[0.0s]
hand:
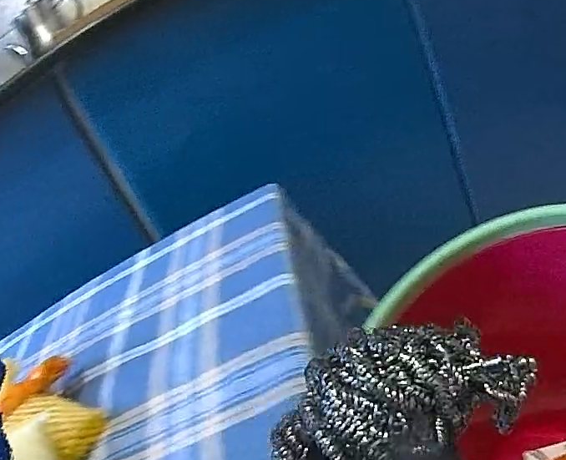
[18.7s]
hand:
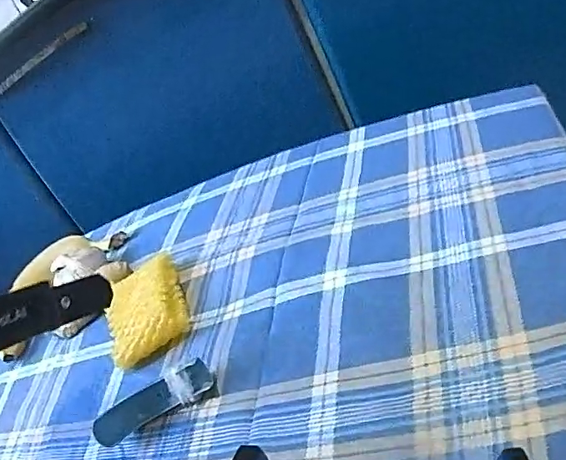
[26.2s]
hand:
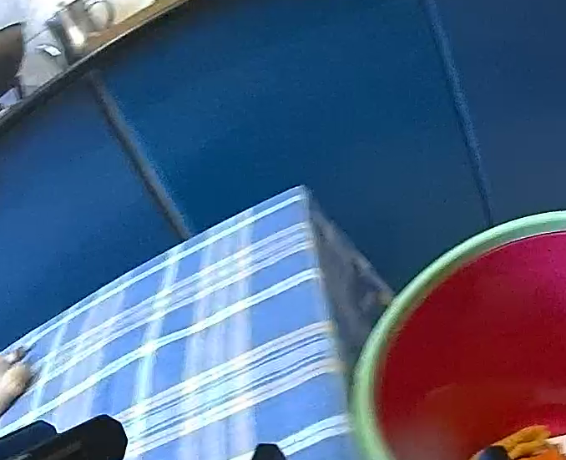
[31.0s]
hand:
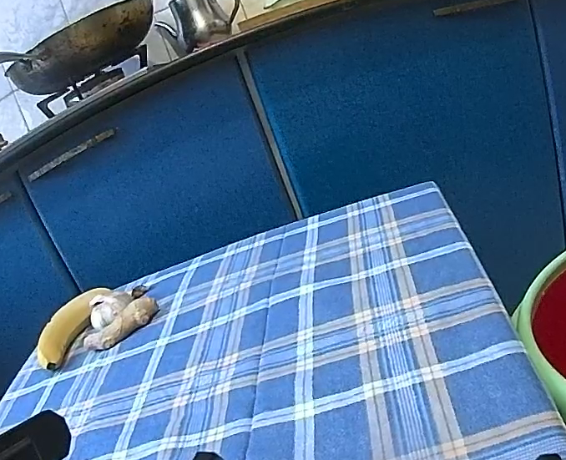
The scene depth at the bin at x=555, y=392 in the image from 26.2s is 15.6 inches.
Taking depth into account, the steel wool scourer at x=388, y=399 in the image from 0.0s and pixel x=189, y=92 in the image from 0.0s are 23.9 inches apart.
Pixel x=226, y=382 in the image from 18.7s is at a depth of 10.2 inches.
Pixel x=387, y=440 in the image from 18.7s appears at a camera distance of 7.5 inches.
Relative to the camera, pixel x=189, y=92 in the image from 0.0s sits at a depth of 25.6 inches.
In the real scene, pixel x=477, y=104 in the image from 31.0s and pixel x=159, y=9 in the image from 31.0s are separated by 31.0 inches, point to point.
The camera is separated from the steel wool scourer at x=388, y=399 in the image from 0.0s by 4.1 inches.
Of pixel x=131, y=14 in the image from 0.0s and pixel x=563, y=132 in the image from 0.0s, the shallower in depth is pixel x=131, y=14 in the image from 0.0s.
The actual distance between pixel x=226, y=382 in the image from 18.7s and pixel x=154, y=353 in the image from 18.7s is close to 2.9 inches.
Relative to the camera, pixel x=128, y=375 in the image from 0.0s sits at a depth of 13.5 inches.
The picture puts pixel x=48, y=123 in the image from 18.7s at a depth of 22.9 inches.
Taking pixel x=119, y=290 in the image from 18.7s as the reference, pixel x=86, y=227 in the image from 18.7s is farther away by 12.4 inches.
